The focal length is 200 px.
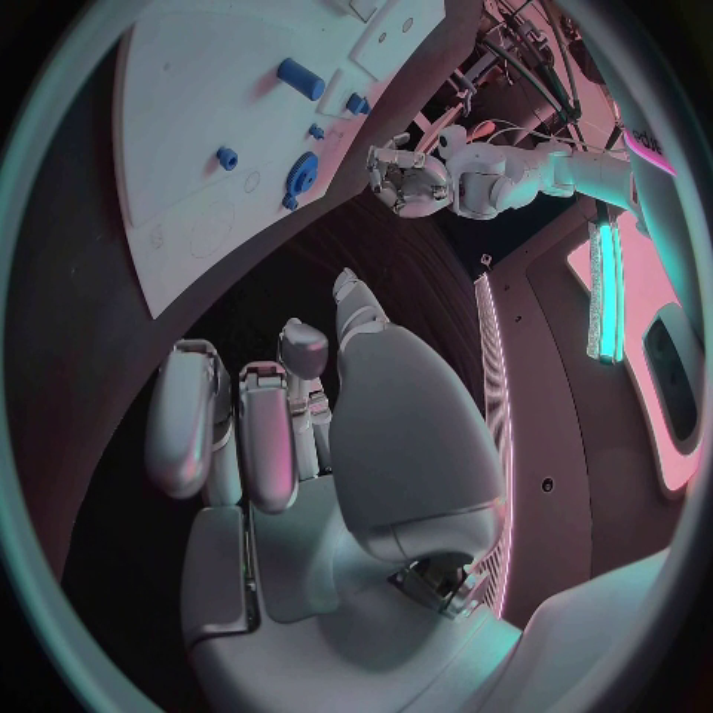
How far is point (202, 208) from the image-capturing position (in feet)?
0.489

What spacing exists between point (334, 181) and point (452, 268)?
2302 mm

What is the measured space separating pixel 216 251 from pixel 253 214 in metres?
0.068

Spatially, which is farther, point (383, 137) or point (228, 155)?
point (383, 137)

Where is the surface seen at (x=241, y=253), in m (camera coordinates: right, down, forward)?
(-0.183, -0.138, 0.289)

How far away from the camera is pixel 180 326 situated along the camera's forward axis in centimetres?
23.9

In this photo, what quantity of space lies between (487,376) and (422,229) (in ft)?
5.034

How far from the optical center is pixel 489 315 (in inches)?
92.68

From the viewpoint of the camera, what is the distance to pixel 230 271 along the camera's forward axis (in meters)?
0.294

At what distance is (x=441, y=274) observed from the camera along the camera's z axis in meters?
1.947

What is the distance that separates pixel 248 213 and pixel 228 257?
70 millimetres

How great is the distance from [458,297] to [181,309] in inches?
95.49

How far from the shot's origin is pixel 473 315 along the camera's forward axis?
2301 mm

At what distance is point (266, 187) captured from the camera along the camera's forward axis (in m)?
0.222

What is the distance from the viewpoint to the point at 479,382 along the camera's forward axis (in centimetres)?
187.9

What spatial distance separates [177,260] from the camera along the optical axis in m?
0.159

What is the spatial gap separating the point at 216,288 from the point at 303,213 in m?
0.249

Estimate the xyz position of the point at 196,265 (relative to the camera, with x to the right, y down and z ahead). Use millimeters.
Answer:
(-194, -92, 198)

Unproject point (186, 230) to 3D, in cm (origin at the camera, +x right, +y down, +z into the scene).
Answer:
(-16.7, -10.2, 14.7)
